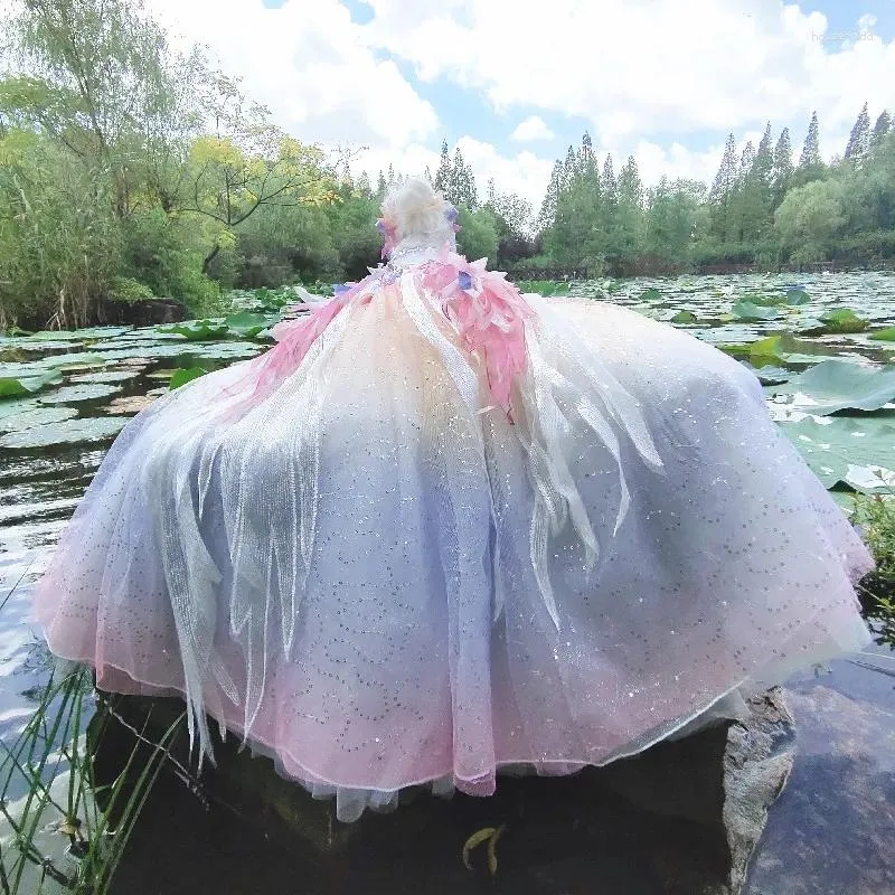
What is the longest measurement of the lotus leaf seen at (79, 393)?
Looks like 0.26 meters.

